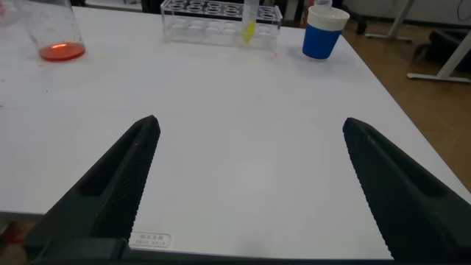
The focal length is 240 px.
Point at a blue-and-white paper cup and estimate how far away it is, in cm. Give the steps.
Pixel: (326, 24)
Edges: (306, 30), (338, 35)
Size in the image = sqrt((338 - 306)^2 + (35 - 30)^2) = 32 px
Physical size ≈ 6.3 cm
Depth = focal length * physical size / size in the image = 240 * 6.3 / 32 = 47.2 cm
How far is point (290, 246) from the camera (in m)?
0.215
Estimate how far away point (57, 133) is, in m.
0.292
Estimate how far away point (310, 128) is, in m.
0.339
